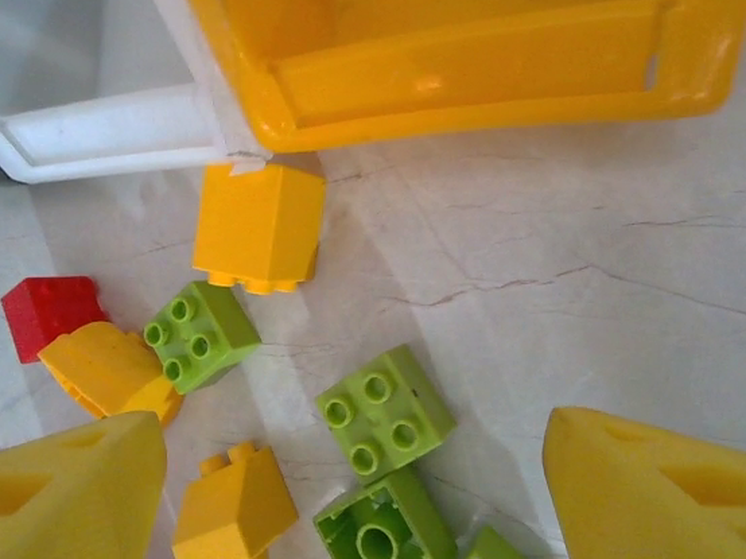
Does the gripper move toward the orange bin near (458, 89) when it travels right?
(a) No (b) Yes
b
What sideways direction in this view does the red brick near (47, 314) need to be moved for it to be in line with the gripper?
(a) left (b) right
b
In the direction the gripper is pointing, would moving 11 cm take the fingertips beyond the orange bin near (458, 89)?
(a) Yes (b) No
a
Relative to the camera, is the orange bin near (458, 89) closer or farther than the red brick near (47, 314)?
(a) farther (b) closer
b
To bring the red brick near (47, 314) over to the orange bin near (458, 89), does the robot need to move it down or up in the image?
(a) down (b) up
b
